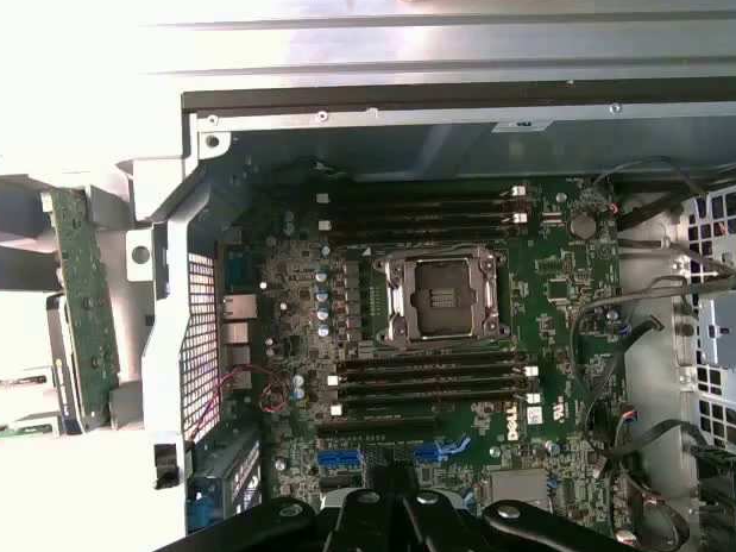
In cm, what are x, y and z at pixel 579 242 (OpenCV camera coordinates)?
(16.7, -2.7, 36.9)

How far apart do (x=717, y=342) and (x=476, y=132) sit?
213 mm

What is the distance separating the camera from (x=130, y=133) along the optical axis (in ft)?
0.694

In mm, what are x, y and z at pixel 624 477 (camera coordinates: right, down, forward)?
(201, 158, 361)

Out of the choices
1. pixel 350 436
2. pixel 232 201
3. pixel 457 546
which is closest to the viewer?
pixel 457 546

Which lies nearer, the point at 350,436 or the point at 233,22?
the point at 350,436

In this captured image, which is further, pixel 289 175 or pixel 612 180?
pixel 612 180

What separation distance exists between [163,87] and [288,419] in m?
0.288

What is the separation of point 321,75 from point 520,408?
0.313 metres

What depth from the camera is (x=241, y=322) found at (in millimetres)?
330

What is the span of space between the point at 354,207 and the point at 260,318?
0.364 ft

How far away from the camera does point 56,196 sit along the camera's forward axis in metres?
0.295

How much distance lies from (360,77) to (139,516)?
0.397 meters

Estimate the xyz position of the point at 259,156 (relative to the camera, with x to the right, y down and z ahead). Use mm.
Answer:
(-66, -72, 285)

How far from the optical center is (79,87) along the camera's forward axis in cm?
38.3

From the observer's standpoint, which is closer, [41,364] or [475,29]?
[41,364]

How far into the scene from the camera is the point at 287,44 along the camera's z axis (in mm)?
389

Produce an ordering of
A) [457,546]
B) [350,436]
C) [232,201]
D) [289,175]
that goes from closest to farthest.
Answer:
1. [457,546]
2. [232,201]
3. [289,175]
4. [350,436]

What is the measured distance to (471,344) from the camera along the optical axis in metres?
0.362

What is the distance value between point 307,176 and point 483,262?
148mm

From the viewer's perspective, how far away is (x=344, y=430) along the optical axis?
35.0 cm

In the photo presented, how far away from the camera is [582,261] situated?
14.52 inches

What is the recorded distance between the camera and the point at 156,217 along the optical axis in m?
0.219
